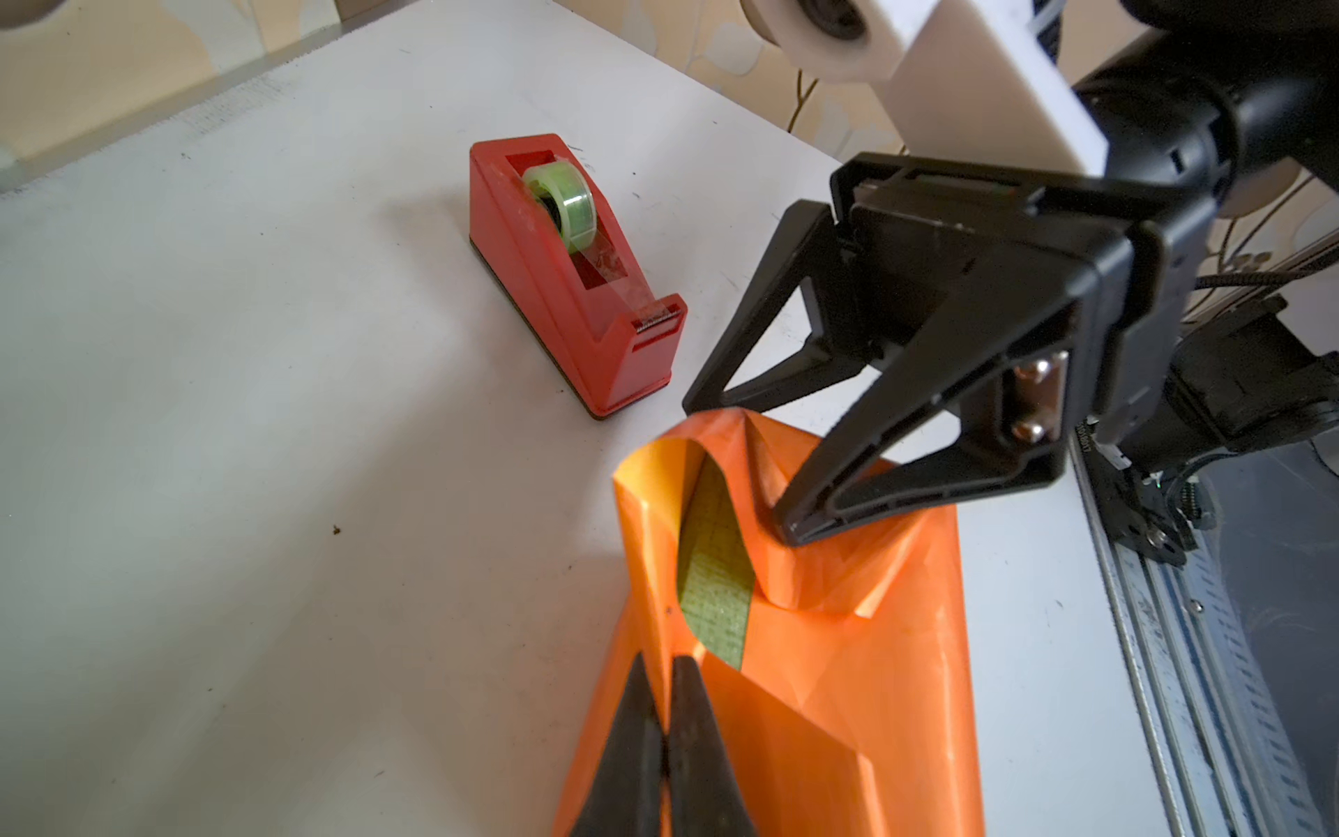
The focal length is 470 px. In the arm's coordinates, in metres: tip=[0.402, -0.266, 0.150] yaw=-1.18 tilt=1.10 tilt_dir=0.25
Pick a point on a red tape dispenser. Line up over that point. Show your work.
Red tape dispenser: at (546, 234)
Spot straight below the gripper: (579, 734)
Gap right in the picture ≈ -0.047 m
Gap up in the picture ≈ 0.206 m
Picture right, in the arm's axes = (cos(yaw), sin(yaw)) = (cos(-1.18), sin(-1.18)) = (0.381, -0.925)
Picture up, in the arm's axes = (-sin(yaw), cos(yaw)) = (0.925, 0.381)
Move = gap right · picture right + gap up · picture up = -0.047 · (0.381, -0.925) + 0.206 · (0.925, 0.381) = (0.173, 0.122) m
Target = tip + move = (0.402, -0.266) + (0.173, 0.122) = (0.575, -0.144) m
Distance to move = √(0.173² + 0.122²) = 0.212 m
Lined up already (within 0.02 m)? 0.212 ≥ 0.02, so no
